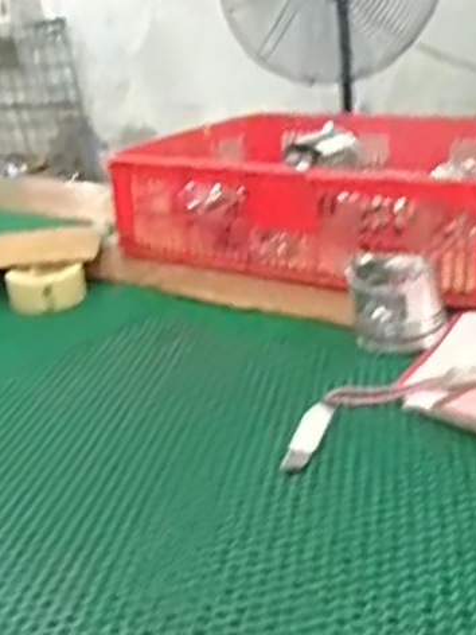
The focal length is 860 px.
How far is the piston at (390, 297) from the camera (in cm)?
90.2
